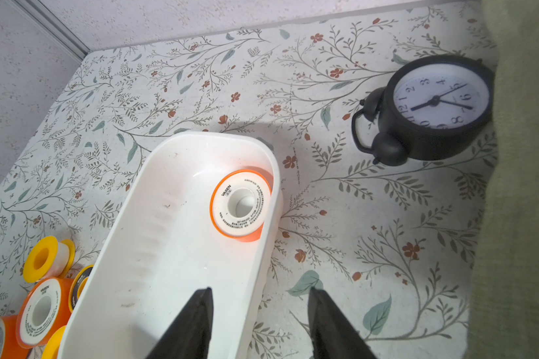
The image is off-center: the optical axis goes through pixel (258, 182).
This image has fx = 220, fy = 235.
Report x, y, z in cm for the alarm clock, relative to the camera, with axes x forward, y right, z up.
20.7, 16.3, 6.2

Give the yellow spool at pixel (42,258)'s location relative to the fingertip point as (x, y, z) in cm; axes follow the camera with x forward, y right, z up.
22.2, -31.4, -5.8

